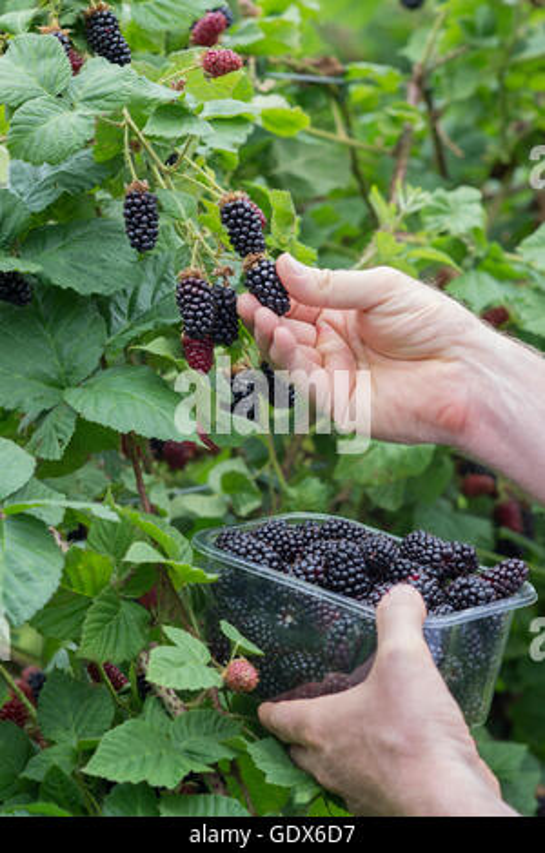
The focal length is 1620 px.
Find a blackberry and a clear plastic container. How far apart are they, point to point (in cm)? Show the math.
Blackberry: pixel (140, 216), depth ≈ 83.4 cm
Clear plastic container: pixel (342, 630), depth ≈ 80.9 cm
Difference across the image ≈ 23.4 cm
Depth difference = 83.4 − 80.9 = 2.5 cm
Total distance = √(difference across the image² + depth difference²) = √(23.4² + 2.5²) = 23.5 cm
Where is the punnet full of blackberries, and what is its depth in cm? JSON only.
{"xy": [376, 561], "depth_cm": 83.8}
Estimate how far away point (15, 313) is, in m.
0.875
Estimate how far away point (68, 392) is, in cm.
84.8
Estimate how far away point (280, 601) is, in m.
0.830
